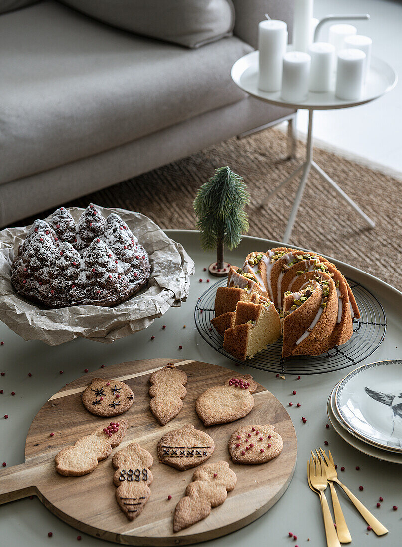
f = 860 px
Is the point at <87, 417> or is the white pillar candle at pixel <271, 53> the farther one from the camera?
the white pillar candle at pixel <271, 53>
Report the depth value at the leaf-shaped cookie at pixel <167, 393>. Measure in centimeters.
120.7 cm
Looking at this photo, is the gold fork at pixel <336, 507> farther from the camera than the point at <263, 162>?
no
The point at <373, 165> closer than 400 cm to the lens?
yes
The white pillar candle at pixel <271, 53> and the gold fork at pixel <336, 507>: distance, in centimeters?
108.1 cm
